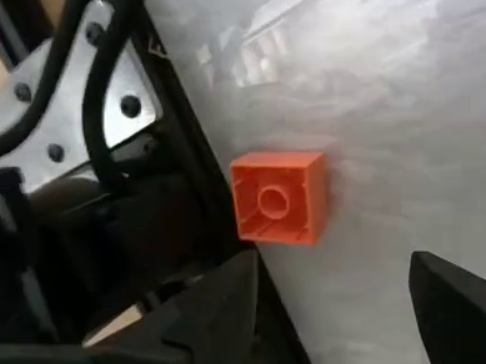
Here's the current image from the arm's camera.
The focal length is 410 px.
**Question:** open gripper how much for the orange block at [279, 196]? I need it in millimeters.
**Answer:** Somewhere near 39 mm.

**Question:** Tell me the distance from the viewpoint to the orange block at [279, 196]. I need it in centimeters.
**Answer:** It's 16.4 cm away.

